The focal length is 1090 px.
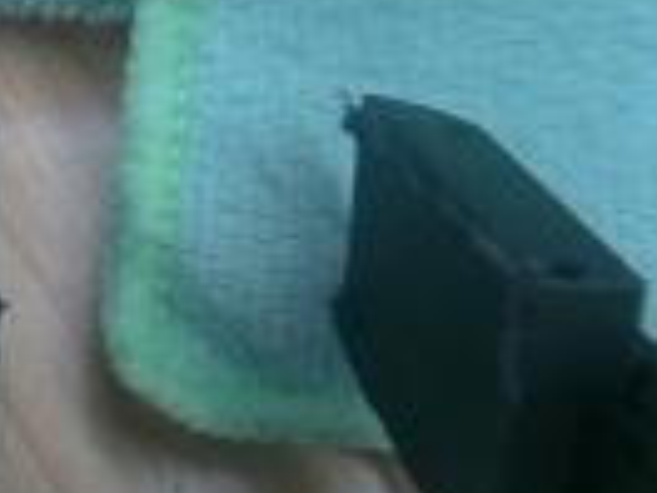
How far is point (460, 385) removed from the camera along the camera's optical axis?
81 millimetres

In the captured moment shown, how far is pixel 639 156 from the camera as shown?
11.2 cm

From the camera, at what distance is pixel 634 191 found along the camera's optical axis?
0.11 m

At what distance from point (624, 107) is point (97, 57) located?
0.208ft

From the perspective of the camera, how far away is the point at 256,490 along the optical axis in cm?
12.3

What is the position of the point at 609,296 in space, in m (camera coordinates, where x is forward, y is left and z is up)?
(0.074, -0.017, -0.003)

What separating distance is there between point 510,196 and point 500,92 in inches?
1.10

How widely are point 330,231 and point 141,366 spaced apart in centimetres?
2.6

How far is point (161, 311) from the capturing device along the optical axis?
0.12 m

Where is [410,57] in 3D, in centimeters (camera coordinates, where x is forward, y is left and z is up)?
(10.7, -0.7, 1.8)

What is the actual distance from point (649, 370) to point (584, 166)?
0.04 m

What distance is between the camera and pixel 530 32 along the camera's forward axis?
11.2 centimetres

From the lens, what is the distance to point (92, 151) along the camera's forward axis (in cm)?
13.3

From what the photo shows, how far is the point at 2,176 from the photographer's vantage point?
130 millimetres

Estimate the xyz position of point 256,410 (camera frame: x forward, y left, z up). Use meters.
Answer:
(0.111, 0.008, -0.016)

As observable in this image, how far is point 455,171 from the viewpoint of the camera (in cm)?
8.6
